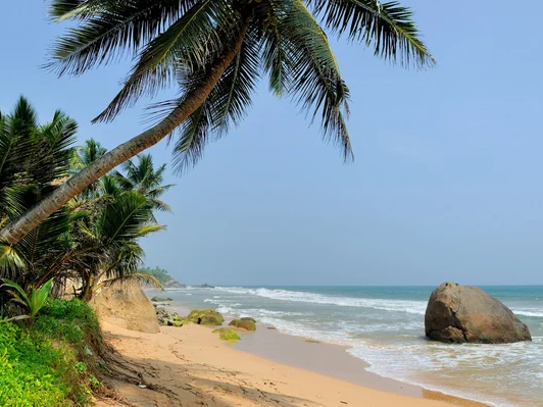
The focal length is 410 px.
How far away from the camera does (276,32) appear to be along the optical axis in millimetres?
6731

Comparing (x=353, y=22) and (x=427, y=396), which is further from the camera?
(x=427, y=396)

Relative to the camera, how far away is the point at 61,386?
4169mm

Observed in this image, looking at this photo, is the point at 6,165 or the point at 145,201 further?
the point at 145,201

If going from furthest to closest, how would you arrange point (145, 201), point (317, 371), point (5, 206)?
point (317, 371) → point (145, 201) → point (5, 206)

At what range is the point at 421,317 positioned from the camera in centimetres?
2469

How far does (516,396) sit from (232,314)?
64.9 ft

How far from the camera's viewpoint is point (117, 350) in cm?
920

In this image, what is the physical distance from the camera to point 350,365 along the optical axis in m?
11.2

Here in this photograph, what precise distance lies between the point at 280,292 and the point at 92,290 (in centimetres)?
6090

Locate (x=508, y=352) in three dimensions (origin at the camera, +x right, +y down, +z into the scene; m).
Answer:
(7.26, 4.57, 12.85)

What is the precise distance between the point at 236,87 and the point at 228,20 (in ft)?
5.71

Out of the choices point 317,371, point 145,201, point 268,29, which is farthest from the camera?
point 317,371

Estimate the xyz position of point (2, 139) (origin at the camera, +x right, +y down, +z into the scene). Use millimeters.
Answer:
(-3664, -876, 5522)

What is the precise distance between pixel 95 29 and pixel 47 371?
194 inches

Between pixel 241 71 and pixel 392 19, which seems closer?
pixel 392 19

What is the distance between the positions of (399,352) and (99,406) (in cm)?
1043

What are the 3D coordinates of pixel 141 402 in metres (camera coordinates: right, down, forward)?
(-1.79, 2.73, 5.62)

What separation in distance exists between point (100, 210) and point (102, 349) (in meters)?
2.65

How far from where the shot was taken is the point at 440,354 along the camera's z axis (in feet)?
41.4

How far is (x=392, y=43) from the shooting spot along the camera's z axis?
6638 mm

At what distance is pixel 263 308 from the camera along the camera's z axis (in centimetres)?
3221

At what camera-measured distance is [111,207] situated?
782 cm
